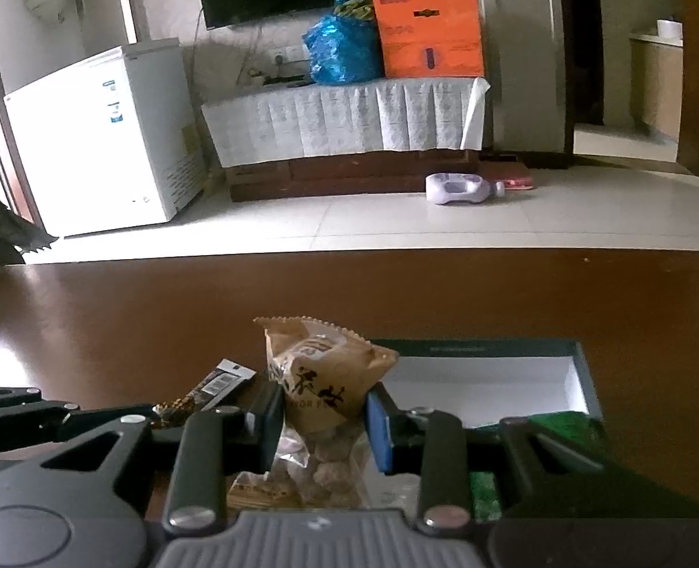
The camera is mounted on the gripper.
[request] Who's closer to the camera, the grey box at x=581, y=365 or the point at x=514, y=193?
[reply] grey box at x=581, y=365
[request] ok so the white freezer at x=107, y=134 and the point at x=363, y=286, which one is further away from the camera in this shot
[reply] white freezer at x=107, y=134
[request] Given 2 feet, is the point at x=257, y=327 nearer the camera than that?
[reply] yes
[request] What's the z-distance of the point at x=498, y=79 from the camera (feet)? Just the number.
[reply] 5.9
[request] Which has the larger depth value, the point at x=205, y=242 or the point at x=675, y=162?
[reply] point at x=675, y=162
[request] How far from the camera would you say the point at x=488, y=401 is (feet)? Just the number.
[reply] 0.9
